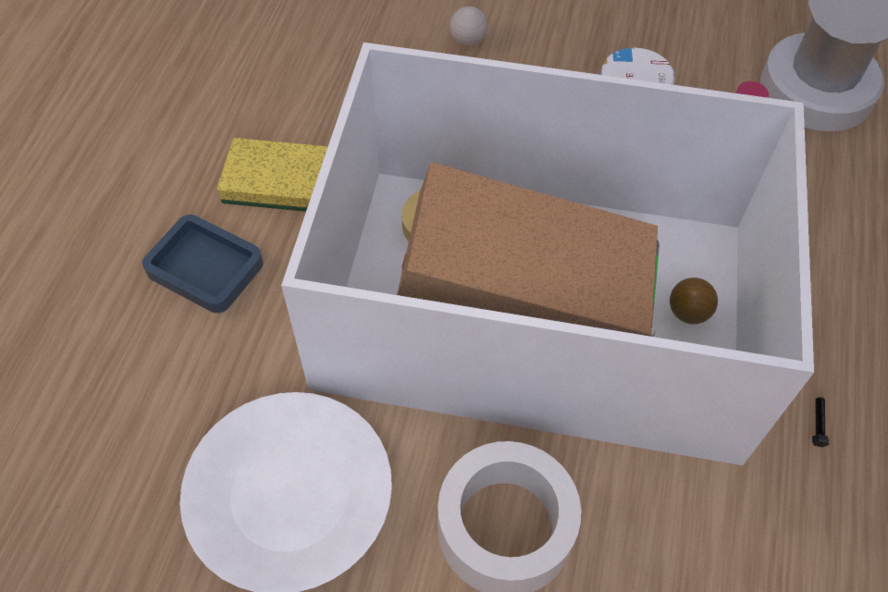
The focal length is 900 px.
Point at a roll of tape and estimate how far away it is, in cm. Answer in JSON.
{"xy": [526, 475], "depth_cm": 73.1}
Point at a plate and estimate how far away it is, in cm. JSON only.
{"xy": [286, 493], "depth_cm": 74.5}
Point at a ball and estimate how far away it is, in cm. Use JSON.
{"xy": [694, 301], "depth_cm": 80.5}
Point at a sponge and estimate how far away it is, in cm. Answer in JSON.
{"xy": [270, 174], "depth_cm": 90.1}
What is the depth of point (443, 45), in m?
1.038
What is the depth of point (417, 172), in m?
0.918
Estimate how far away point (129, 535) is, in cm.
72.9
